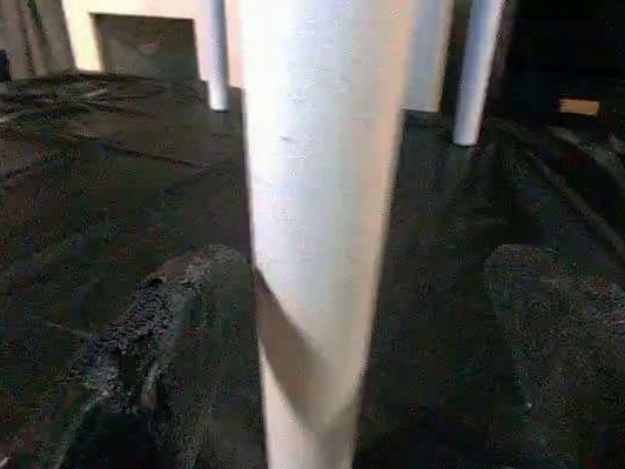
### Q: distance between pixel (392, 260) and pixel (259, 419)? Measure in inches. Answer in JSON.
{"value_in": 6.0}

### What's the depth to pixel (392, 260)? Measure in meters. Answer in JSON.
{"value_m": 0.318}

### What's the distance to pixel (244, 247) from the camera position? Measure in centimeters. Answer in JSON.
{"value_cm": 32.5}

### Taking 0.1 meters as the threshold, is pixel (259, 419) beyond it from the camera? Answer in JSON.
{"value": true}

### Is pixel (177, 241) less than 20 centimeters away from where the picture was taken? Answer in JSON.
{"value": false}

